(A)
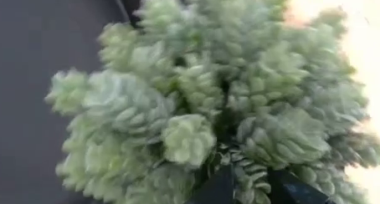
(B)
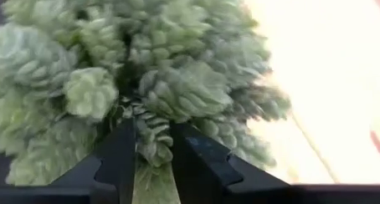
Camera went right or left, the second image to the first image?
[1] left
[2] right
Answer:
[1] left
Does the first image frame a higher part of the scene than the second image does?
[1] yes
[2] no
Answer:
[1] yes
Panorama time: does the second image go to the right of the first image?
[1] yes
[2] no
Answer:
[1] yes
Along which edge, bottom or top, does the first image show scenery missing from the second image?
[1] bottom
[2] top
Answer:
[2] top
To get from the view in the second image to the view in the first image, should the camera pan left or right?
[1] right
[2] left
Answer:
[2] left
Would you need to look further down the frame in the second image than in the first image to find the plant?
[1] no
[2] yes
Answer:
[1] no
